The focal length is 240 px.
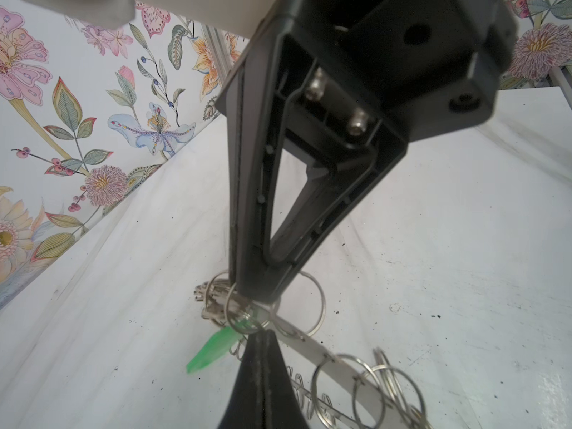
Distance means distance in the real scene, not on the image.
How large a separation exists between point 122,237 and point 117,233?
0.022m

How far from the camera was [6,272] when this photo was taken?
37.0 cm

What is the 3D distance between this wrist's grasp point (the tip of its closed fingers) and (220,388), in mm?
171

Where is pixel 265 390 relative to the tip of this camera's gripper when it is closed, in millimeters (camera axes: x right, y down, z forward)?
(5, -4, -28)

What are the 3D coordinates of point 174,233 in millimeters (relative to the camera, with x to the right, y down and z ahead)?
(-183, 29, 379)

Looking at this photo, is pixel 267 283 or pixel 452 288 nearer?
pixel 267 283

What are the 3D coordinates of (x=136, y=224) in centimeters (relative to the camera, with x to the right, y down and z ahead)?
(-27.8, 1.7, 42.0)

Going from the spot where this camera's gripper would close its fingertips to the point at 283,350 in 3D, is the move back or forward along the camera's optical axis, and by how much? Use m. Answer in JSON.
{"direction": "forward", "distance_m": 0.141}

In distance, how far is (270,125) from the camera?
76 mm

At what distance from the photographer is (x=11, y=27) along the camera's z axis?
1.073ft

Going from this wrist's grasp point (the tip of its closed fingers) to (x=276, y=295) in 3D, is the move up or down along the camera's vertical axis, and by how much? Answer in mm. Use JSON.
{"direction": "up", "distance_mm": 22}

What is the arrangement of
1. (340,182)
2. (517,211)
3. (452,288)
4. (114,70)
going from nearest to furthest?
(340,182), (452,288), (517,211), (114,70)

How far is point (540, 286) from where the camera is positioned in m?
0.236

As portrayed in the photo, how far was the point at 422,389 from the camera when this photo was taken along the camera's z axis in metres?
0.201

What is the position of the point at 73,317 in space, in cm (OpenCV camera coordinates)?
(-29.3, 13.2, 30.6)

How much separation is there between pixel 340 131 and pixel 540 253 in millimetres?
281

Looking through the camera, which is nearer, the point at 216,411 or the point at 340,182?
the point at 340,182

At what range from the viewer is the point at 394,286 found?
0.258m

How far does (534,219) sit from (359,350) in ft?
0.752

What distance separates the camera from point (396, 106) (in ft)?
0.283

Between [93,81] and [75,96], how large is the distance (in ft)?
0.150

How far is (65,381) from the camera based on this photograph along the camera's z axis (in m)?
0.249

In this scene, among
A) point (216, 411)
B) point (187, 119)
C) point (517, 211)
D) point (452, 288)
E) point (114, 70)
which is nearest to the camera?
point (216, 411)

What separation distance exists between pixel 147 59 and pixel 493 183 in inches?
26.87

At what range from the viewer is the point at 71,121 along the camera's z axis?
0.415 m

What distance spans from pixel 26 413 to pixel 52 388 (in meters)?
0.026
